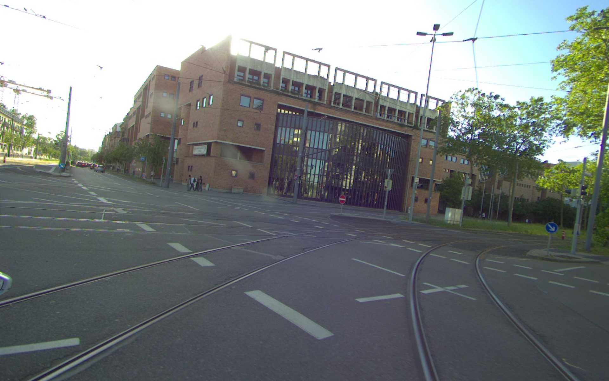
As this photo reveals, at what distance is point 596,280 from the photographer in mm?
8963

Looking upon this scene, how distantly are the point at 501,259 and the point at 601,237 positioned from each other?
13.7m

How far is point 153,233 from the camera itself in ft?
25.1

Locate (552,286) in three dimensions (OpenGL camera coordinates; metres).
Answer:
(5.91, -2.01, -7.49)

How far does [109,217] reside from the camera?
356 inches

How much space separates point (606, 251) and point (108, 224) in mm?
24842

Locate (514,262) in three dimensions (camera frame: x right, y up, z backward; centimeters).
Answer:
(738, -214, -1106)

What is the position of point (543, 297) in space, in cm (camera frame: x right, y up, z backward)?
(489, -194, -644)

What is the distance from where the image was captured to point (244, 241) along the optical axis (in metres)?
8.24

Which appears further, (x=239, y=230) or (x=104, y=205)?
(x=104, y=205)

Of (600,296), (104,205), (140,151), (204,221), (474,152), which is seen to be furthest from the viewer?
(140,151)

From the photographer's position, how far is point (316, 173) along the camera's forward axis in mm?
48753

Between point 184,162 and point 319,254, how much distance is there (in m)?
50.8

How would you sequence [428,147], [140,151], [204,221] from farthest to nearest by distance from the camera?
[428,147] → [140,151] → [204,221]

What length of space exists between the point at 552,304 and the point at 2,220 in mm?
11281

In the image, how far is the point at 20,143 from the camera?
79903 mm

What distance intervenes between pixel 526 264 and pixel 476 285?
561 centimetres

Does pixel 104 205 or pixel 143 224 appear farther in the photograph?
pixel 104 205

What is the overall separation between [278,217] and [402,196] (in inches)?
1631

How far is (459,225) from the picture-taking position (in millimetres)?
26832

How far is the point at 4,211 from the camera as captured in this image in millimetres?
7786

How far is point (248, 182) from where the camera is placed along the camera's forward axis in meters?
43.6

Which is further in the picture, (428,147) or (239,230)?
(428,147)
